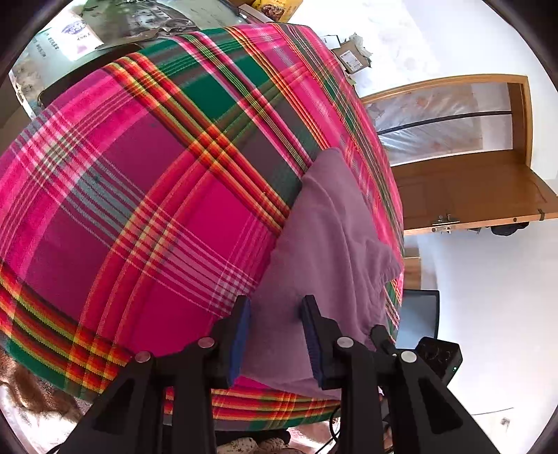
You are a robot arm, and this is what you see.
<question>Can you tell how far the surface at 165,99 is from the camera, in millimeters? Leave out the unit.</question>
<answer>98</answer>
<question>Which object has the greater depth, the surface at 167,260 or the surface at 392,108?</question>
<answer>surface at 392,108</answer>
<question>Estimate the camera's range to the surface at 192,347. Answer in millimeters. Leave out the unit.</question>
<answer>77</answer>
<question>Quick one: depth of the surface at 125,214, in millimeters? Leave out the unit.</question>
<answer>84</answer>
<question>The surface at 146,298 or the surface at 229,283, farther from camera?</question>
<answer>surface at 229,283</answer>
